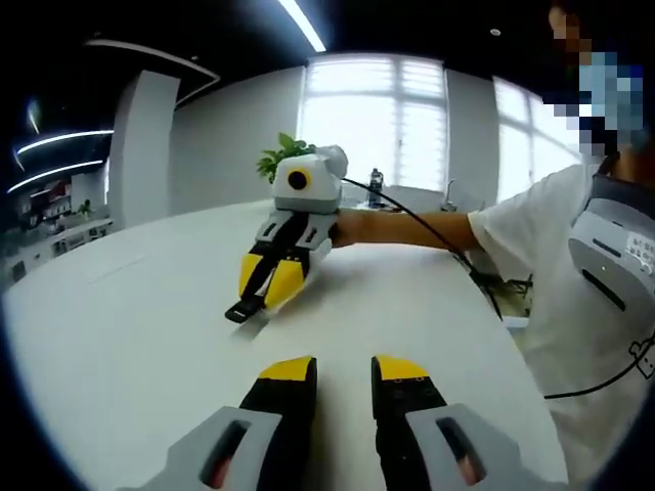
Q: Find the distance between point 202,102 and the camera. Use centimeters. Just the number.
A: 219.1
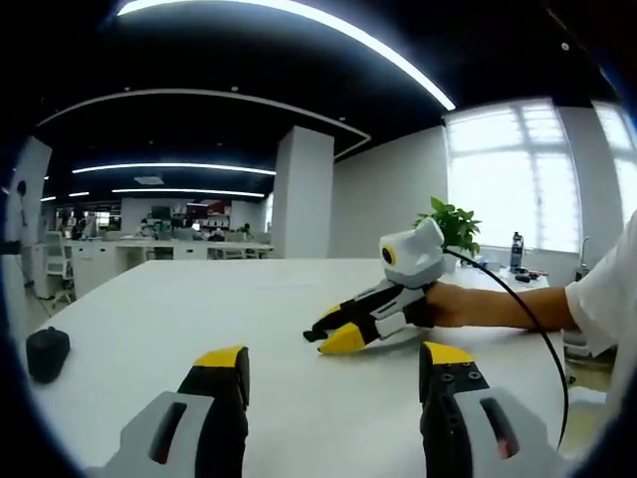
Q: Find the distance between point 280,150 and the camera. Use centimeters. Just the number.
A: 338.3
